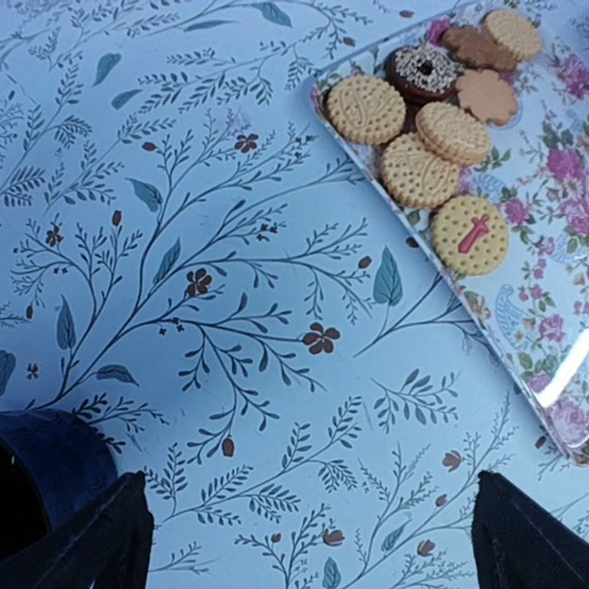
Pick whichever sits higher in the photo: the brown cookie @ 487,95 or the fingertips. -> The brown cookie @ 487,95
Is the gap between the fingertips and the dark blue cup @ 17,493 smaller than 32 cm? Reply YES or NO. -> YES
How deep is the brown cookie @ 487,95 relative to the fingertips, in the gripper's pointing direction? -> 20.5 cm
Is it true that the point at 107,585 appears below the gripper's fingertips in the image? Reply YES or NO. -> YES
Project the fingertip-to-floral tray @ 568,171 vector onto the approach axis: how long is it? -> 19.2 cm
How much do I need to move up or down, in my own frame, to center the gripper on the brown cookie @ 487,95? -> Up: 9.9 cm
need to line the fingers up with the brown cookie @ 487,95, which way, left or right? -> Right
